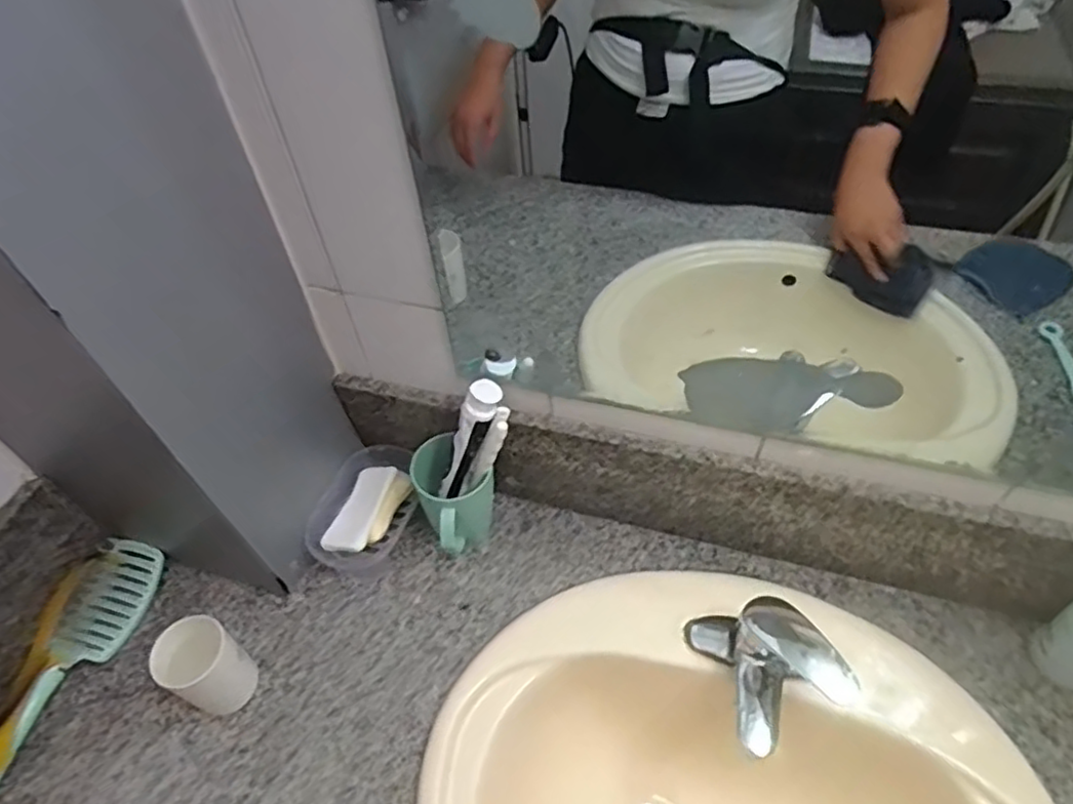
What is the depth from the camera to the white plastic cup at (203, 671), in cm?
62.4
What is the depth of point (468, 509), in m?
0.683
